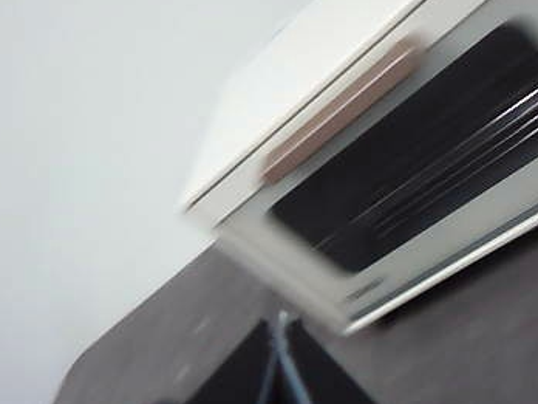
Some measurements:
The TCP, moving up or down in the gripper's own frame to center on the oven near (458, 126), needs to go 4.2 centimetres down.
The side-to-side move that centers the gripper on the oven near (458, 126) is 11.0 centimetres right.
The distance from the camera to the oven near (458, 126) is 43.6 centimetres.
